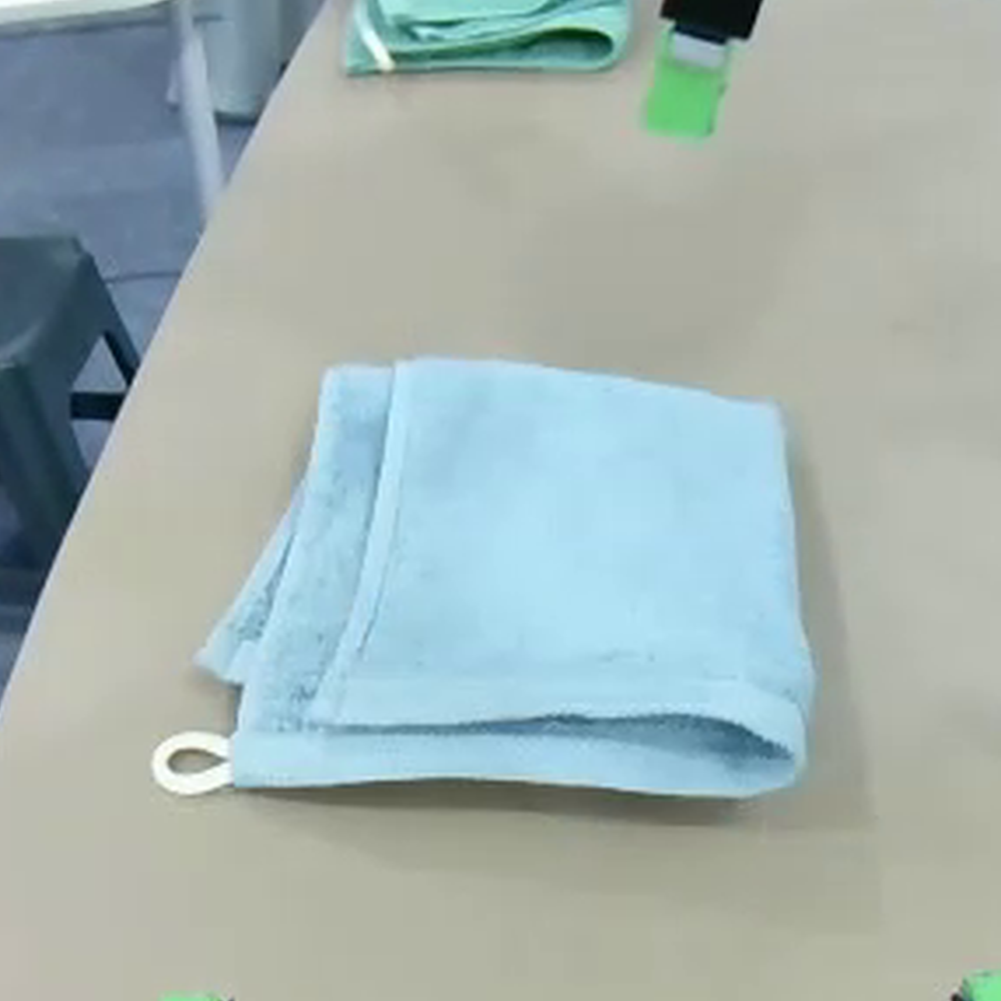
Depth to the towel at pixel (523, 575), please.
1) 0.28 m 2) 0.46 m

2

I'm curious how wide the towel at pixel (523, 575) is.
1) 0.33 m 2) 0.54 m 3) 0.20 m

3

